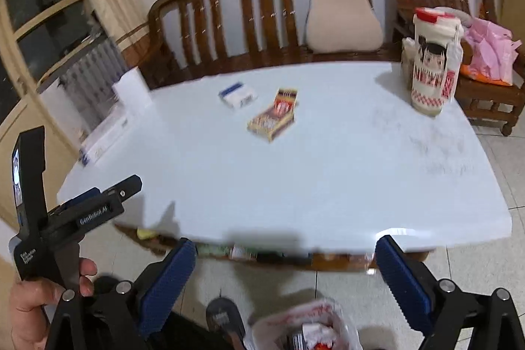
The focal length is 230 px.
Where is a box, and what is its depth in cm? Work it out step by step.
Location: (274, 115)
Opposite edges: (258, 135), (297, 94)
Apparent size = sqrt((297 - 258)^2 + (135 - 94)^2) = 57 px
Physical size ≈ 10.3 cm
Depth = focal length * physical size / apparent size = 230 * 10.3 / 57 = 41.6 cm
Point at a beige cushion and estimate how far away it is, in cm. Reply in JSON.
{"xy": [343, 23], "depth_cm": 96.5}
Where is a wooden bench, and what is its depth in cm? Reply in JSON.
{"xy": [273, 11], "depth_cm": 109.3}
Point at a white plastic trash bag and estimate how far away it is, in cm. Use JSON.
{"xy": [306, 346], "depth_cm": 52.6}
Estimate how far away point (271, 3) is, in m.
1.068
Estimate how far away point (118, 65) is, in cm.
103.2
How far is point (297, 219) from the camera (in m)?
0.289
